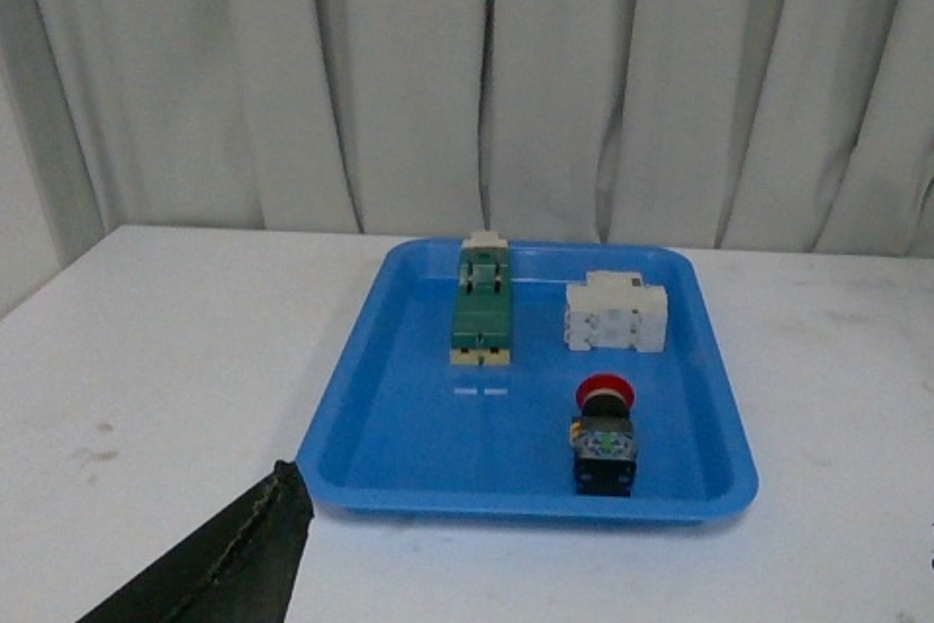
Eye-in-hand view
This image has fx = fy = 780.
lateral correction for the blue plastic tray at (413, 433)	Left
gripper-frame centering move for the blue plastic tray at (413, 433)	Left 0.092 m and down 0.258 m
